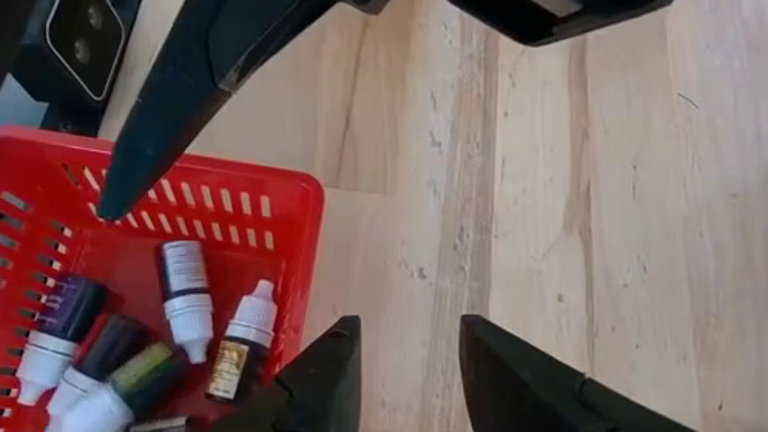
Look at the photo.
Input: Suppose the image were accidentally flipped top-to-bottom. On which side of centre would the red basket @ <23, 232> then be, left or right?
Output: left
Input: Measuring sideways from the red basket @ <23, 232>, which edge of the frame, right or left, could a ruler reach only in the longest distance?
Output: right
